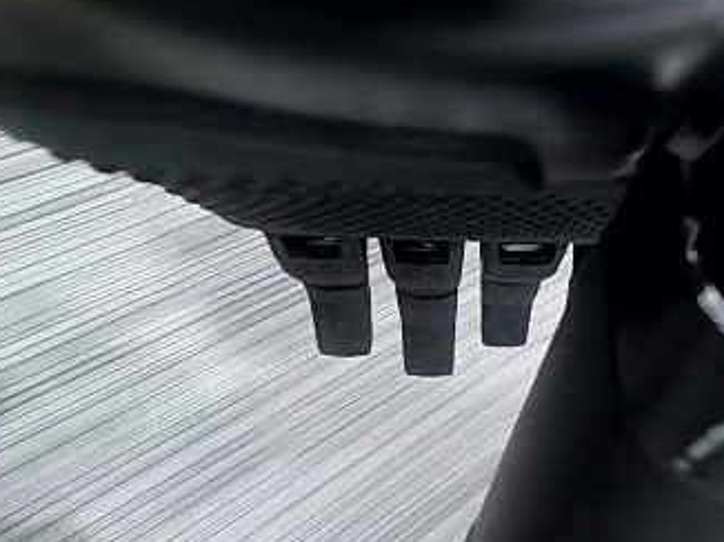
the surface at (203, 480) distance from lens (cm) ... 59.7
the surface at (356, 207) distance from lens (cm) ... 8.5
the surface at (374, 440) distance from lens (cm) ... 66.9
